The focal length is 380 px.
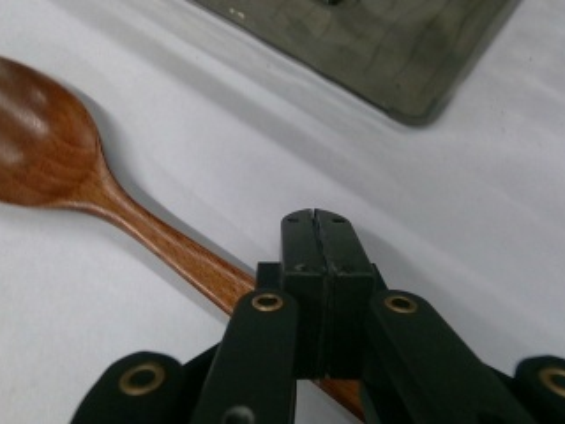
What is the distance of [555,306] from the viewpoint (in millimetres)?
108

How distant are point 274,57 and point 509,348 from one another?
0.385 ft

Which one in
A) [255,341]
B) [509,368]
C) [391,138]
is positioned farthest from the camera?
[391,138]

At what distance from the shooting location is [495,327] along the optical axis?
0.11 m

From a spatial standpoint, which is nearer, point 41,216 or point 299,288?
point 299,288

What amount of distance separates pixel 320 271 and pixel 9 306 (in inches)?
3.69

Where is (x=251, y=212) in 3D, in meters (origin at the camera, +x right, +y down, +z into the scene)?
(-0.010, 0.000, 0.118)

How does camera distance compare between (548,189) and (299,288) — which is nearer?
(299,288)

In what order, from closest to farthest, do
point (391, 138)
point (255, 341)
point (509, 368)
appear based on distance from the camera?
point (255, 341) → point (509, 368) → point (391, 138)

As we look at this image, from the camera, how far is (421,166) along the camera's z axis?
0.402 feet

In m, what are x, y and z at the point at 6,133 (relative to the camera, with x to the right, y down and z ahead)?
(-0.073, -0.021, 0.099)

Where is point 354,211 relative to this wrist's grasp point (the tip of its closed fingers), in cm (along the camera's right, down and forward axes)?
(1.6, -0.9, 0.5)

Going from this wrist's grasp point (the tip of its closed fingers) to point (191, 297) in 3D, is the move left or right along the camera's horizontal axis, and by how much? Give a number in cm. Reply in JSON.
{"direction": "left", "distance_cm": 3.2}

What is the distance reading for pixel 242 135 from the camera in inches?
4.99

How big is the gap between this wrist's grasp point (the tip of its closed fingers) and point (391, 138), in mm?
46

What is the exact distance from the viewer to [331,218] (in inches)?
3.71

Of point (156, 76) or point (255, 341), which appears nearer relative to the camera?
point (255, 341)

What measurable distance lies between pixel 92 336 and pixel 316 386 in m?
0.06

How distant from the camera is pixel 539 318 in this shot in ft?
0.35

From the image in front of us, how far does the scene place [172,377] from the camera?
0.06m

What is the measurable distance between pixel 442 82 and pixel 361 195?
3.9 centimetres

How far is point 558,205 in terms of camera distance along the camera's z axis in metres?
0.12

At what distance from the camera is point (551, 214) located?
117mm

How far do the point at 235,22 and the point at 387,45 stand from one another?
6.0 cm

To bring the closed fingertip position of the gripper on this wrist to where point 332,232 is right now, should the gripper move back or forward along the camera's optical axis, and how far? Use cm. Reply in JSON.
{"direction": "back", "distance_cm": 2.4}

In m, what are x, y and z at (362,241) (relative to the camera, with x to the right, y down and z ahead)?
(0.024, 0.009, 0.115)

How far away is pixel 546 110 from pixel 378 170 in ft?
0.20
